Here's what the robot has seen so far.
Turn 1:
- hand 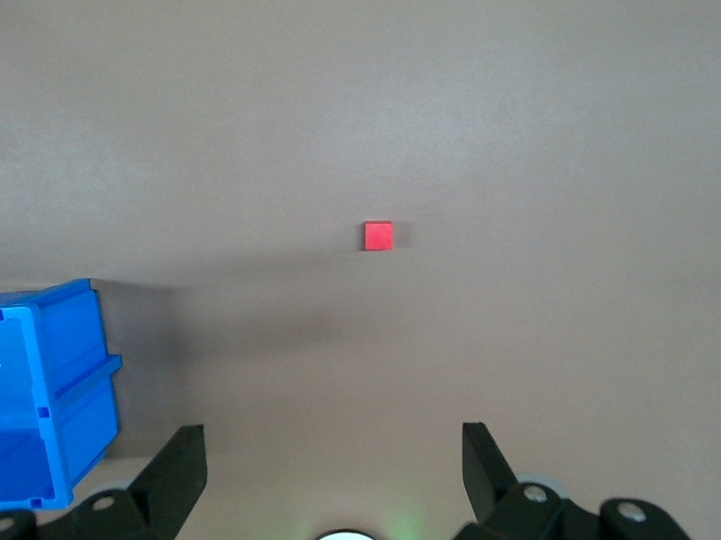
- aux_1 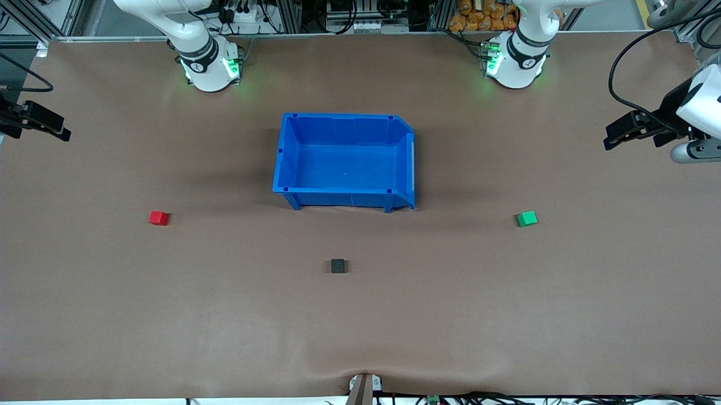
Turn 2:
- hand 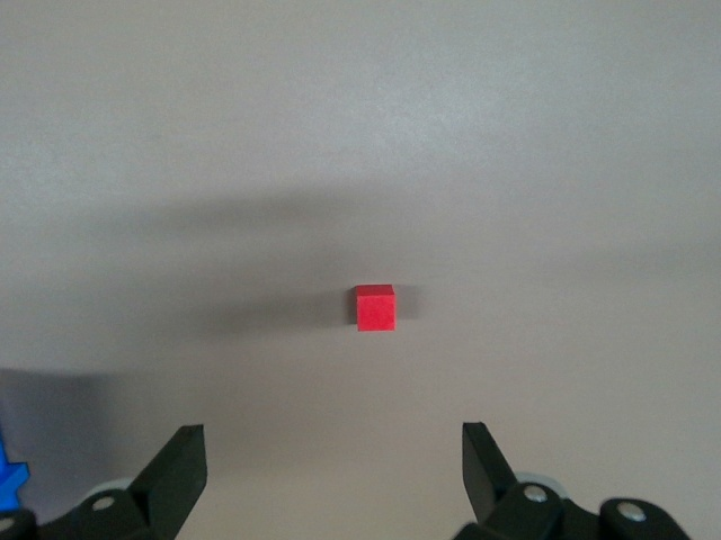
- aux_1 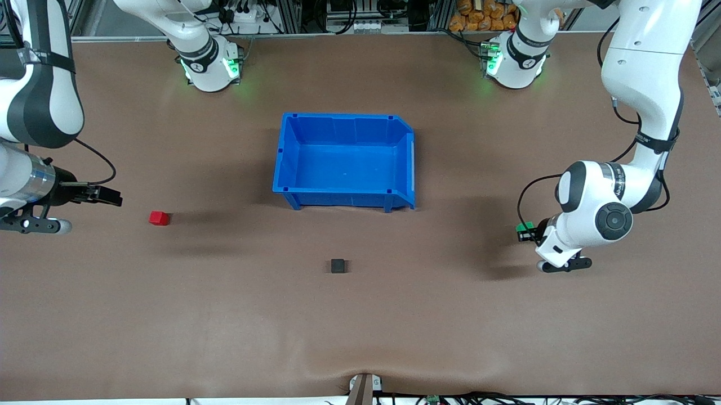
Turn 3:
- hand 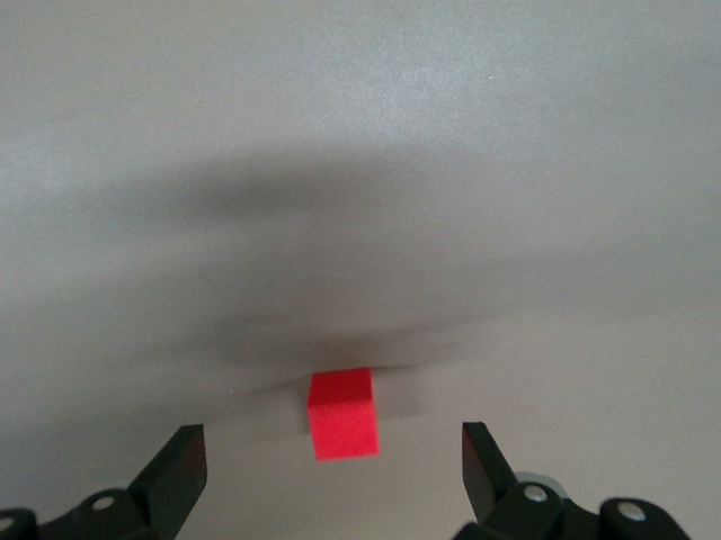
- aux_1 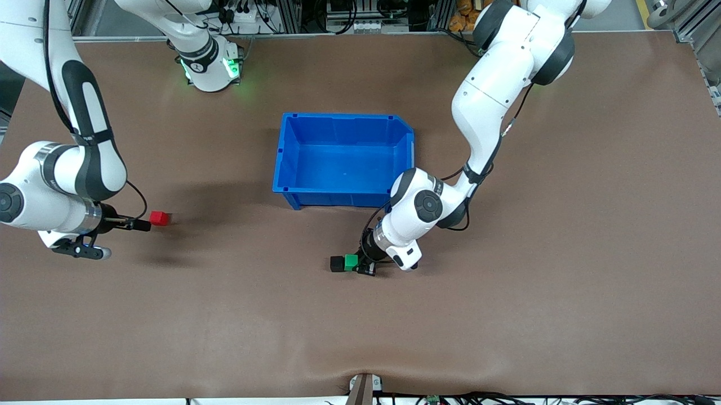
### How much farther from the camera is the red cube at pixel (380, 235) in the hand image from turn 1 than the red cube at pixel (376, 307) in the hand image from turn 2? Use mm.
165 mm

